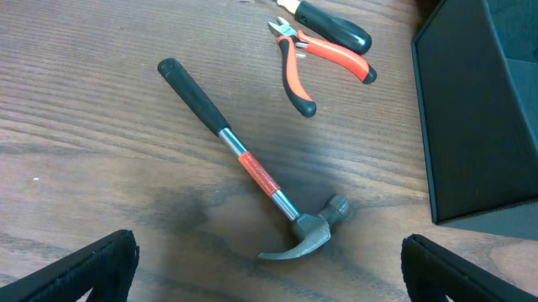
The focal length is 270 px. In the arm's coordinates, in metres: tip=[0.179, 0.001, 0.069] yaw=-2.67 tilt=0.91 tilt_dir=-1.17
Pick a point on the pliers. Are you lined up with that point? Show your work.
Pliers: at (294, 38)
Where the gripper would land if lowered straight down: (257, 263)
Offset right in the picture ≈ 0.027 m
Offset up in the picture ≈ 0.186 m
Picture right, in the arm's axes = (cos(yaw), sin(yaw)) = (cos(-2.67), sin(-2.67)) = (-0.891, -0.454)
Picture up, in the arm's axes = (-sin(yaw), cos(yaw)) = (0.454, -0.891)
Move = offset right * picture right + offset up * picture up = 0.027 * (-0.891, -0.454) + 0.186 * (0.454, -0.891) = (0.060, -0.178) m
New position = tip + move = (0.179, 0.001) + (0.060, -0.178) = (0.239, -0.177) m
Length of the move = sqrt(0.060^2 + (-0.178)^2) = 0.188 m
Lined up (within 0.02 m)? 0.188 >= 0.02, so no
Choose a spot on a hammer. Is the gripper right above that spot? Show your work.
Hammer: at (311, 226)
Where the gripper would land if lowered straight down: (257, 263)
Offset right in the picture ≈ 0.031 m
Offset up in the picture ≈ 0.021 m
Picture right, in the arm's axes = (cos(yaw), sin(yaw)) = (cos(-2.67), sin(-2.67)) = (-0.891, -0.454)
Picture up, in the arm's axes = (-sin(yaw), cos(yaw)) = (0.454, -0.891)
Move = offset right * picture right + offset up * picture up = 0.031 * (-0.891, -0.454) + 0.021 * (0.454, -0.891) = (-0.018, -0.033) m
New position = tip + move = (0.179, 0.001) + (-0.018, -0.033) = (0.161, -0.032) m
Length of the move = sqrt((-0.018)^2 + (-0.033)^2) = 0.038 m
Lined up (within 0.02 m)? 0.038 >= 0.02, so no
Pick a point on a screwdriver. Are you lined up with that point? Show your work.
Screwdriver: at (342, 33)
Where the gripper would land if lowered straight down: (257, 263)
Offset right in the picture ≈ 0.068 m
Offset up in the picture ≈ 0.191 m
Picture right, in the arm's axes = (cos(yaw), sin(yaw)) = (cos(-2.67), sin(-2.67)) = (-0.891, -0.454)
Picture up, in the arm's axes = (-sin(yaw), cos(yaw)) = (0.454, -0.891)
Move = offset right * picture right + offset up * picture up = 0.068 * (-0.891, -0.454) + 0.191 * (0.454, -0.891) = (0.026, -0.201) m
New position = tip + move = (0.179, 0.001) + (0.026, -0.201) = (0.205, -0.200) m
Length of the move = sqrt(0.026^2 + (-0.201)^2) = 0.203 m
Lined up (within 0.02 m)? 0.203 >= 0.02, so no
